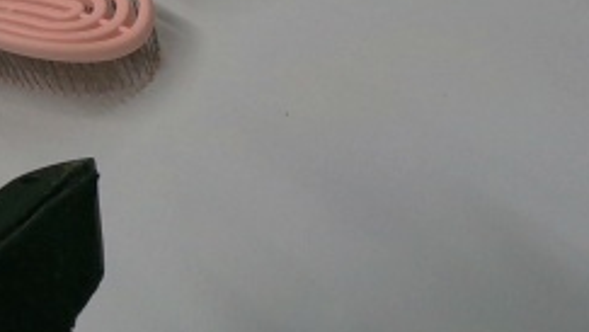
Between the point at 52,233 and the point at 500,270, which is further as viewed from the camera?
the point at 500,270

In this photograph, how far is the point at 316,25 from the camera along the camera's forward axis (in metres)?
0.251

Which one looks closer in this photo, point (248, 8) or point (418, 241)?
point (418, 241)

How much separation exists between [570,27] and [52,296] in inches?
9.07

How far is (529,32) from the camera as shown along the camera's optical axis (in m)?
0.227

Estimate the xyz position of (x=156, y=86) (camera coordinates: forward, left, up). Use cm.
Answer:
(23.9, 6.3, 3.7)

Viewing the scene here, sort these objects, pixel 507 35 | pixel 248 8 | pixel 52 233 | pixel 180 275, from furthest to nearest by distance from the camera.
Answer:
pixel 248 8, pixel 507 35, pixel 180 275, pixel 52 233

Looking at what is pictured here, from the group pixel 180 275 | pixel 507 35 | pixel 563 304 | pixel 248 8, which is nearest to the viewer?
pixel 563 304

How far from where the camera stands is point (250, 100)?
0.225 m

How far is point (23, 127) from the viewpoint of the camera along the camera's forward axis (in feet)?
0.770

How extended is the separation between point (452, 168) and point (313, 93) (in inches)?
2.63

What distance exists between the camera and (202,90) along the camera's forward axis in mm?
233

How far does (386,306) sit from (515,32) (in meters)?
0.140

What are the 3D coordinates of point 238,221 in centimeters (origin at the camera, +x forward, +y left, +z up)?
(18.8, 2.0, -2.0)

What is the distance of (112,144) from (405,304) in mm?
134

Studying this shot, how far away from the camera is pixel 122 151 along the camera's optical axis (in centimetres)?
21.7

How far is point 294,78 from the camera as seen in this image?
0.230 metres

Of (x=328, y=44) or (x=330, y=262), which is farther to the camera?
(x=328, y=44)

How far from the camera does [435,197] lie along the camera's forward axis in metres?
0.183

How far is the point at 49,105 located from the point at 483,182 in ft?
0.624

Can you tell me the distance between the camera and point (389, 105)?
0.697 ft

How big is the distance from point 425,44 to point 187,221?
0.422ft

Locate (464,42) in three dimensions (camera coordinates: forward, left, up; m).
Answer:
(0.229, -0.075, 0.055)
